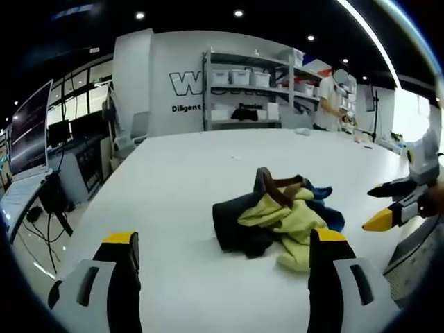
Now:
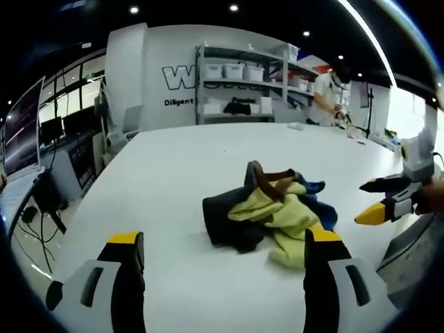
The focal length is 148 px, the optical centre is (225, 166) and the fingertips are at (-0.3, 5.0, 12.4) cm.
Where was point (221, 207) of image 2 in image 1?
[230, 212]
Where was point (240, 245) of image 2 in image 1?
[249, 250]
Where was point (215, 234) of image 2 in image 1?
[224, 239]
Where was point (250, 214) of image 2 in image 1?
[259, 220]
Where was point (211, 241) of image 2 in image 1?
[220, 247]
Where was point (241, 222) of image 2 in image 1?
[250, 227]
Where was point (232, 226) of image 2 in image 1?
[241, 232]
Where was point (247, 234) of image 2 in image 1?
[256, 239]
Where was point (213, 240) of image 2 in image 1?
[222, 246]
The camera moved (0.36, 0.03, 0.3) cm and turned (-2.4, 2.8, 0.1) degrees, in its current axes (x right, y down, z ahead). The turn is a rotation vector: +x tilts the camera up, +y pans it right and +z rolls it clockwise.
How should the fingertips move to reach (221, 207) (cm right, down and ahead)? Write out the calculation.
In image 1: (230, 212)
Lens distortion: small
Without the rotation = (230, 212) rotated by (2.4, -2.8, -0.1) degrees = (223, 205)
Shift in x = 223 - 221 = 2 px, too small to triangulate
Estimated depth: about 19.0 cm
Right of the camera = (x - centre x) * depth / focal length = (221 - 225) * 19.0 / 148 = -0.5 cm
Down from the camera = (y - centre y) * depth / focal length = (207 - 166) * 19.0 / 148 = 5.3 cm
From the fingertips = (right, down, depth) - fingertips = (-0.5, 5.3, 19.0) - (-0.3, 5.0, 12.4) = (-0.2, 0.3, 6.6) cm
Would closing now pinch that exact spot? no
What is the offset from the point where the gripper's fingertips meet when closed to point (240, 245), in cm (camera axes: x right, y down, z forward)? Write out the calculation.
In image 1: (249, 250)
Lens distortion: too large to triangulate
Estimated depth: about 19.8 cm
Right of the camera: about 2.3 cm
Down from the camera: about 11.8 cm
From the fingertips = (right, down, depth) - fingertips = (2.3, 11.8, 19.8) - (-0.3, 5.0, 12.4) = (2.6, 6.8, 7.4) cm
Would closing now pinch that exact spot? no
